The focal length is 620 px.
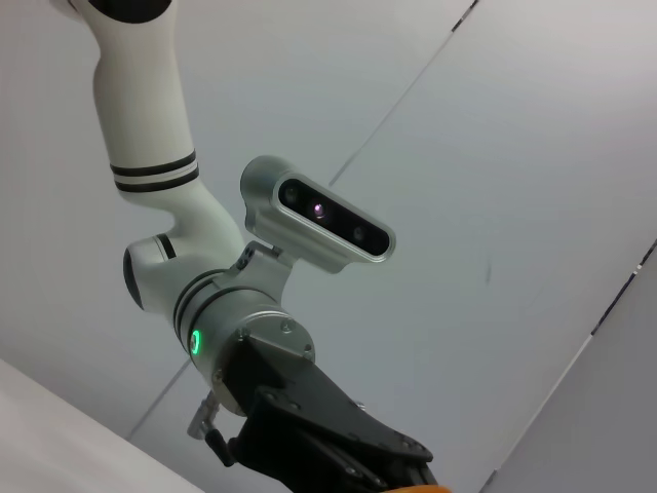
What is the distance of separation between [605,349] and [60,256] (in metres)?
0.71

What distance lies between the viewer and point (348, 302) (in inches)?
32.08

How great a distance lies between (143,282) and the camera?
413 mm

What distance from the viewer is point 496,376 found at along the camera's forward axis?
0.87 metres

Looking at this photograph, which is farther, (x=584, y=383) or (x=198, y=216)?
(x=584, y=383)

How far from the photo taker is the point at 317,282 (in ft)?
2.64

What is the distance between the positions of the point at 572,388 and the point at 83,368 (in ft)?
2.08

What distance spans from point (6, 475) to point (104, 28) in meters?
0.34

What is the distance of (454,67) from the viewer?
32.66 inches

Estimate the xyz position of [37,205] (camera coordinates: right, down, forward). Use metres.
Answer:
(-0.326, -0.046, 0.687)

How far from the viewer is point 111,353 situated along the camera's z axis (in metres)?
0.74

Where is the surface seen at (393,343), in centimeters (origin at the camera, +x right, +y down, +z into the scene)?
(7.8, 12.8, 83.2)

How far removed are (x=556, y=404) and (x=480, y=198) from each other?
0.994ft

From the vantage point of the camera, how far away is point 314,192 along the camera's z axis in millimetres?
339

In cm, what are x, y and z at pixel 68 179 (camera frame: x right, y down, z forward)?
(-29.8, -7.7, 69.9)

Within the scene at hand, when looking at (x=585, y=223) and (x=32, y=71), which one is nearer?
(x=32, y=71)

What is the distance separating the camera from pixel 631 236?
2.958ft

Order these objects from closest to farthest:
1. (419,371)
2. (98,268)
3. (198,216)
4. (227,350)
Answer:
(227,350) < (198,216) < (98,268) < (419,371)

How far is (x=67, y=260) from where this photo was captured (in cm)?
70.9

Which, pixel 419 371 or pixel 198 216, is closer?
pixel 198 216

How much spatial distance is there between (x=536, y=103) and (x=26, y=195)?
65.3 cm

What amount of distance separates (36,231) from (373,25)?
475mm

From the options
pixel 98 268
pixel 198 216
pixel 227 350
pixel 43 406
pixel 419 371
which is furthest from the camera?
pixel 419 371
